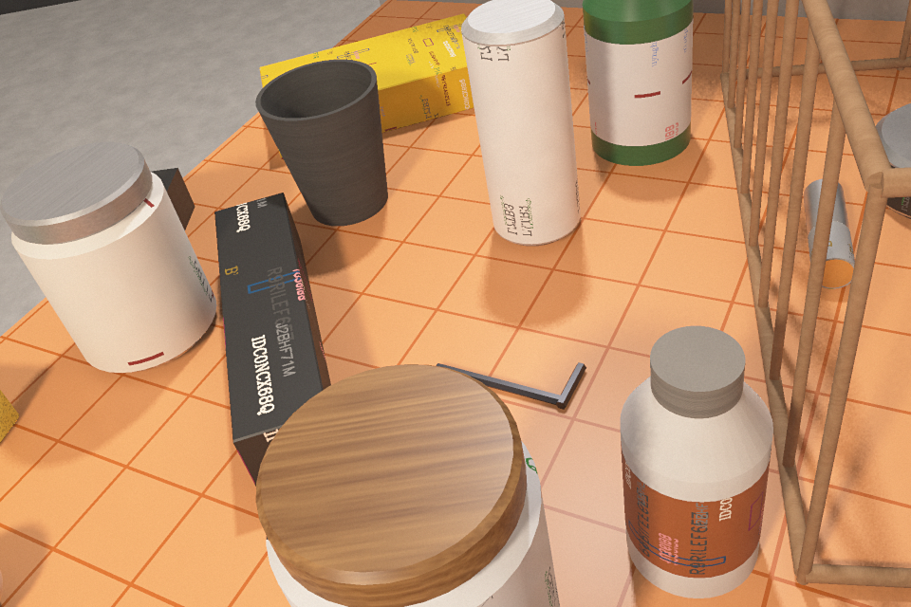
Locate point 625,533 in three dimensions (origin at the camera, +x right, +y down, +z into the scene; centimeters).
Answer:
(7.1, 9.6, 35.7)

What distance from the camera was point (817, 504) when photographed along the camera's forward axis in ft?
0.965

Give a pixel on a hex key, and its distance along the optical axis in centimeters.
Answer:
[529,391], 41.8 centimeters

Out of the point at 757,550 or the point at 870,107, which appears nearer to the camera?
the point at 757,550

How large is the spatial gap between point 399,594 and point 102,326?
1.030ft

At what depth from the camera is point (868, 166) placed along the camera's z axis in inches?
8.32

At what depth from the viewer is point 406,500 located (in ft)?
0.678

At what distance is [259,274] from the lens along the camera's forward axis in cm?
46.9

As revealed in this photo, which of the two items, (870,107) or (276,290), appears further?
(870,107)

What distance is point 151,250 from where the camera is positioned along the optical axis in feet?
1.453

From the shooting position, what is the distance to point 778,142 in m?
0.367

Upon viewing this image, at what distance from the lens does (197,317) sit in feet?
1.584

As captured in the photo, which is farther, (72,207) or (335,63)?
(335,63)

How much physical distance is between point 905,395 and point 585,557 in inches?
6.52

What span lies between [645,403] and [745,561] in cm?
8.3

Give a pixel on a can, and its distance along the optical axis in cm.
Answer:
(524, 118), 44.8 cm

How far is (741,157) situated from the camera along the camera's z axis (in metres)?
0.529

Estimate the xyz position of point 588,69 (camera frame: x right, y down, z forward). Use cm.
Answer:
(8.3, -14.6, 53.7)

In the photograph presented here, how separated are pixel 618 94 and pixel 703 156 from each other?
0.073 m
